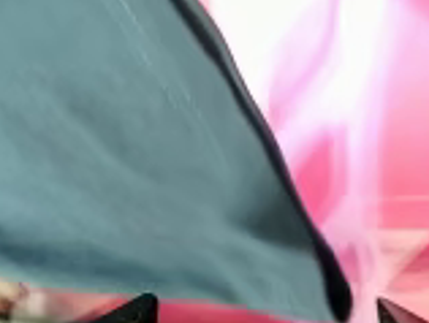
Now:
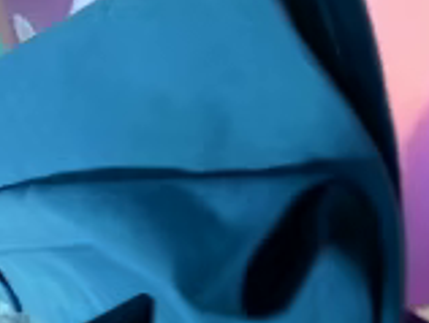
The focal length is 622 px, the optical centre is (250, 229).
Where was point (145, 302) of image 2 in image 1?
on the gripper
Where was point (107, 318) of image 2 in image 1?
on the gripper
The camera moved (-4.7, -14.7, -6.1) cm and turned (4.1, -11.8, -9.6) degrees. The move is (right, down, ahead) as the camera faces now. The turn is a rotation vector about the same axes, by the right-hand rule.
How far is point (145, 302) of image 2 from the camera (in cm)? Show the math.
Match in image 1: it moves with the camera, so can't triangulate
Estimated depth ≈ 15.8 cm
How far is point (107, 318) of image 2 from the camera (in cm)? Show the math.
Match in image 1: it moves with the camera, so can't triangulate
Estimated depth ≈ 14.5 cm
